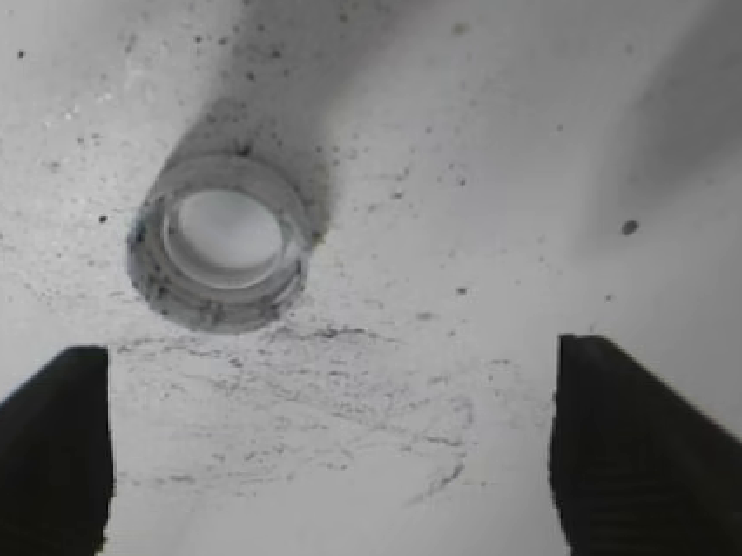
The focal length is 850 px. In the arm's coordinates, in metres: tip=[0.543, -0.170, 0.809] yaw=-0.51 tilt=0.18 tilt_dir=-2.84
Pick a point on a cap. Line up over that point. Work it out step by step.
Cap: pixel (222, 244)
Going straight down, the gripper lands at: (355, 275)
Offset right in the image ≈ -0.024 m
Offset up in the image ≈ 0.005 m
Image right, in the arm's axes = (cos(yaw), sin(yaw)) = (cos(-0.51), sin(-0.51)) = (0.873, -0.488)
Image up, in the arm's axes = (-sin(yaw), cos(yaw)) = (0.488, 0.873)
Move = offset right * image right + offset up * image up = -0.024 * (0.873, -0.488) + 0.005 * (0.488, 0.873) = (-0.019, 0.016) m
Goal = tip + move = (0.543, -0.170) + (-0.019, 0.016) = (0.524, -0.154) m
Length of the move = sqrt((-0.019)^2 + 0.016^2) = 0.025 m
Lined up already (within 0.02 m)? 0.025 >= 0.02, so no
